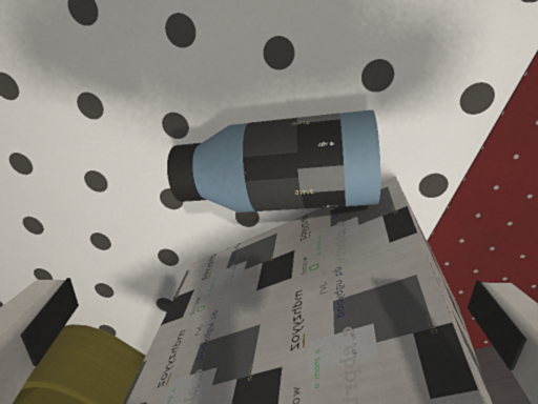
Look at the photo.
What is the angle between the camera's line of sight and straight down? 32°
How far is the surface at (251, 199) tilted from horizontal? 18°
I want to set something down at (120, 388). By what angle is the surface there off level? 90°
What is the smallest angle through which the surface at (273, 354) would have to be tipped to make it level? 90°
